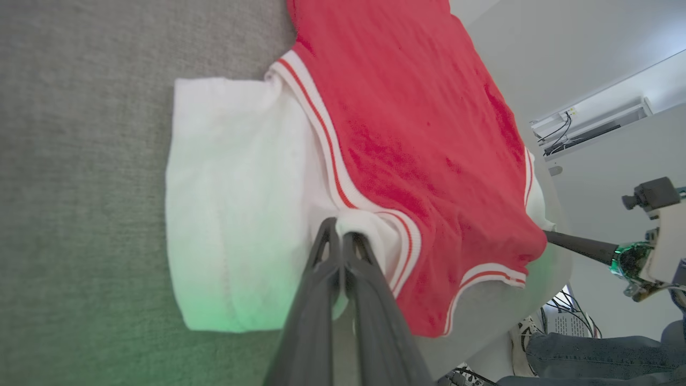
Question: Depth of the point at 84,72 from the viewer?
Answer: 0.09 meters

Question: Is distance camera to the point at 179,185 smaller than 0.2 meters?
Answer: yes

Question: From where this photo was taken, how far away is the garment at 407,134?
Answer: 0.18 meters

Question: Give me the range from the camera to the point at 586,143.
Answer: 1.46 meters

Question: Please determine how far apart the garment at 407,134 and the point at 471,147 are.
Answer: 0.11 meters

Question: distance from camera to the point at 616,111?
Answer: 1.35 meters

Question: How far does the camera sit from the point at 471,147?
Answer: 0.25 meters

